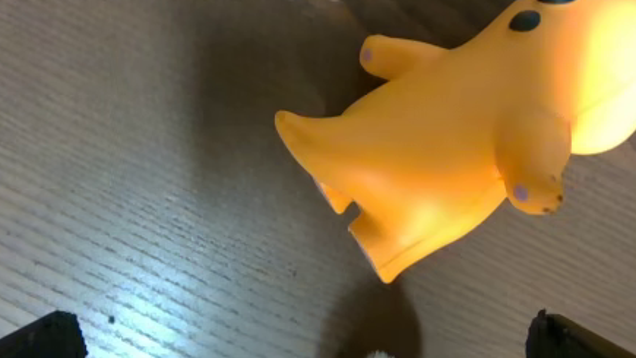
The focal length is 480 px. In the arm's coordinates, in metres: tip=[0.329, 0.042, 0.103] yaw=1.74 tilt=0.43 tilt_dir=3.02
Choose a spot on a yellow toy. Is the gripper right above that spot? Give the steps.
Yellow toy: at (458, 139)
Where the gripper would land: (264, 236)
Error right in the picture ≈ 0.058 m
Error up in the picture ≈ 0.043 m
Picture right, in the arm's axes = (cos(yaw), sin(yaw)) = (cos(1.74), sin(1.74)) = (-0.168, 0.986)
Picture up, in the arm's axes = (-sin(yaw), cos(yaw)) = (-0.986, -0.168)
Move = error right * picture right + error up * picture up = 0.058 * (-0.168, 0.986) + 0.043 * (-0.986, -0.168) = (-0.052, 0.050) m
New position = tip + move = (0.329, 0.042) + (-0.052, 0.050) = (0.277, 0.092) m
Length of the move = sqrt((-0.052)^2 + 0.050^2) = 0.072 m
Lined up (within 0.02 m)? 0.072 >= 0.02, so no
